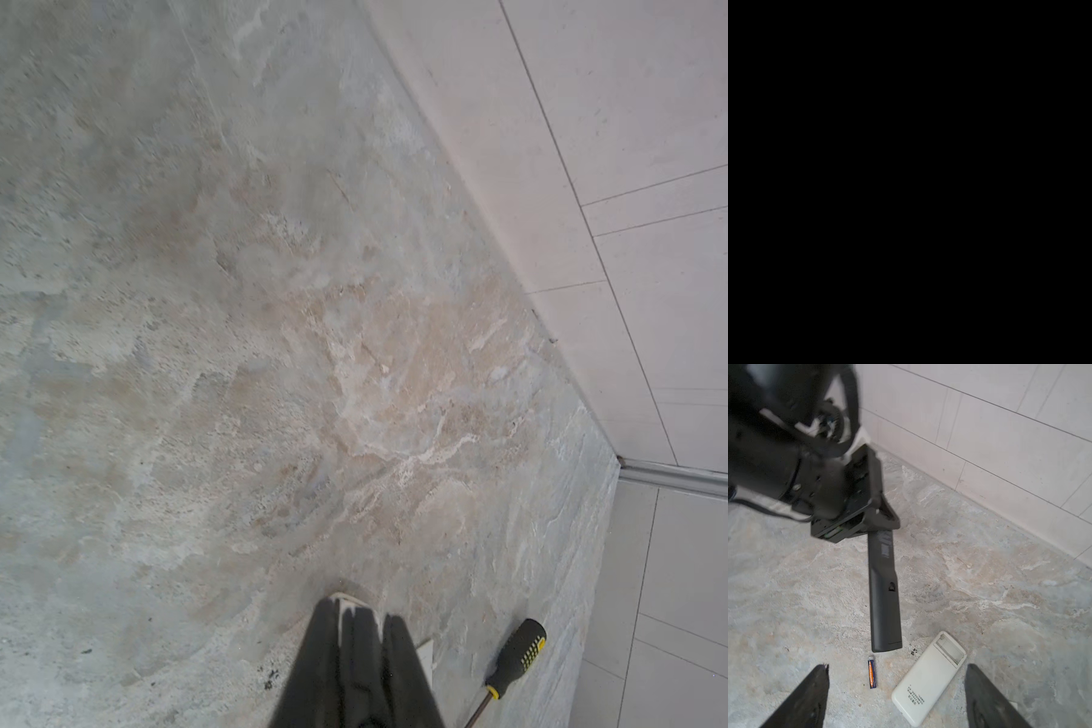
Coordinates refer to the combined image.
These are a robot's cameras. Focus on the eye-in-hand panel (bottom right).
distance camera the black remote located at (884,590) 232 mm.
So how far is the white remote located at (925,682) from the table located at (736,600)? 362 mm.
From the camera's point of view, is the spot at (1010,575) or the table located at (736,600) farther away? The spot at (1010,575).
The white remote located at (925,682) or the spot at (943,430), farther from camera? The spot at (943,430).
